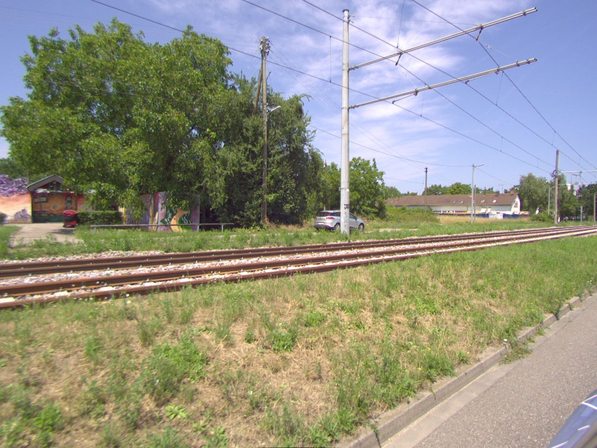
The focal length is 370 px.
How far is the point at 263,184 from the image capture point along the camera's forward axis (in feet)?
73.6

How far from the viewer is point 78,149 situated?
21236mm

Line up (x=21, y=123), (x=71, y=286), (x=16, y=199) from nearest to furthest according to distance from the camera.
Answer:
(x=71, y=286)
(x=21, y=123)
(x=16, y=199)

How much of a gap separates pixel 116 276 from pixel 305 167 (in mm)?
20526

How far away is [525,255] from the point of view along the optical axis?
377 inches

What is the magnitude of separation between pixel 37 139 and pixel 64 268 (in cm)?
1664

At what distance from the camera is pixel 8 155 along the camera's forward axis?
2232 centimetres

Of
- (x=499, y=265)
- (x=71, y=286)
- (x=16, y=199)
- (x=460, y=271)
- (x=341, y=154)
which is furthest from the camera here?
(x=16, y=199)

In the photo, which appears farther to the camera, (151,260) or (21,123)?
(21,123)

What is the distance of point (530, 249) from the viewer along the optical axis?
10494 mm

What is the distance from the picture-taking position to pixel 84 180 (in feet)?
69.2

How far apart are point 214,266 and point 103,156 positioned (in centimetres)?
1653

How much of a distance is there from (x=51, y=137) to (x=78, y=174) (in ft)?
7.50

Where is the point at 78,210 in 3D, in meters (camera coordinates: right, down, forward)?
(-19.90, -1.14, 33.28)

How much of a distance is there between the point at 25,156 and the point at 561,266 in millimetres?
25265

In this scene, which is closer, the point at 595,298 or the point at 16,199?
the point at 595,298

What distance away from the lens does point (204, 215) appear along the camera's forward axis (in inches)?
952

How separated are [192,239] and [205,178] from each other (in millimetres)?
9527

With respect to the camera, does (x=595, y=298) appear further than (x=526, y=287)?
Yes

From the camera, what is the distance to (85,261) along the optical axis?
8550 millimetres

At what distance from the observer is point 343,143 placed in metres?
16.8

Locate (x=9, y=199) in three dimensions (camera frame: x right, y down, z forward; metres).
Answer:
(-28.48, -2.32, 36.26)

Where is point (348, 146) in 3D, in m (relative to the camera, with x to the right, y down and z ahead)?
(2.27, -3.38, 16.83)
